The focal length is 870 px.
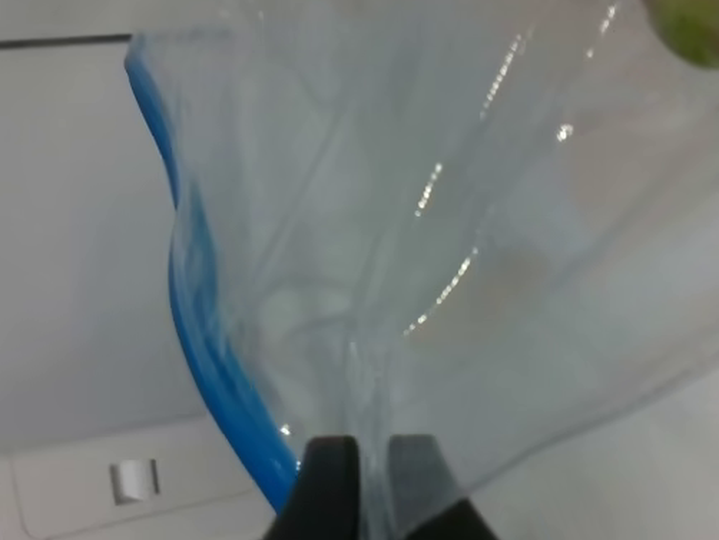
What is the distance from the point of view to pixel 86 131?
672 mm

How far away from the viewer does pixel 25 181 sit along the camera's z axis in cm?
68.5

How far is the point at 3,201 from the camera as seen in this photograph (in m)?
0.69

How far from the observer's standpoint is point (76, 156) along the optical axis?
681 mm

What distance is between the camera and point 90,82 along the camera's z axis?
0.65m

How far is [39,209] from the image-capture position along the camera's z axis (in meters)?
0.70
